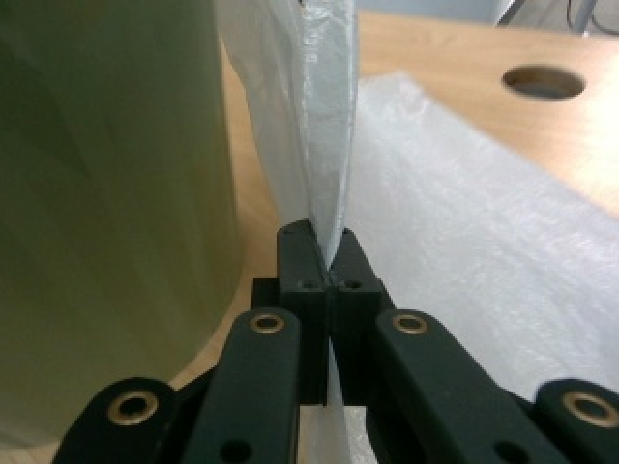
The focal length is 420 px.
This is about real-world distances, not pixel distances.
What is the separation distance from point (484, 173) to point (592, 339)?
0.325 feet

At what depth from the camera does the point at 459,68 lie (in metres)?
0.316

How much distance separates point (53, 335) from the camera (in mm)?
109

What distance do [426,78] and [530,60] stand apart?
78 millimetres

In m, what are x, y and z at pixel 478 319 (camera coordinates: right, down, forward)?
(0.067, 0.035, 0.172)

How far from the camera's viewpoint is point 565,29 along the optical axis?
171.0cm

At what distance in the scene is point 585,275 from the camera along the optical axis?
0.184 m

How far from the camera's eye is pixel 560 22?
1758 millimetres

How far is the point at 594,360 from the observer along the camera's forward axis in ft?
0.522

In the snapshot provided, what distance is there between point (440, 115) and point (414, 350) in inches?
9.18

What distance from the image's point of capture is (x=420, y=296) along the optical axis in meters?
0.181

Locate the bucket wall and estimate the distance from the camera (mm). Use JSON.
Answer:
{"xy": [41, 194], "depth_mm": 84}

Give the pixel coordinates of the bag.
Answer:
[322, 116]

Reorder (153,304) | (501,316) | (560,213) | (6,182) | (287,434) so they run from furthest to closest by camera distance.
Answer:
1. (560,213)
2. (501,316)
3. (153,304)
4. (6,182)
5. (287,434)

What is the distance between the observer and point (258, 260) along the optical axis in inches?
7.81

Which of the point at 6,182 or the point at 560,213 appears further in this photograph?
the point at 560,213

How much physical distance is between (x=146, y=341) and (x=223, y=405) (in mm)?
93

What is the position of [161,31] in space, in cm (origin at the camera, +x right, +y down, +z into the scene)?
(-3.4, -4.5, 9.3)

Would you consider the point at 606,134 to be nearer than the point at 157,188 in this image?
No
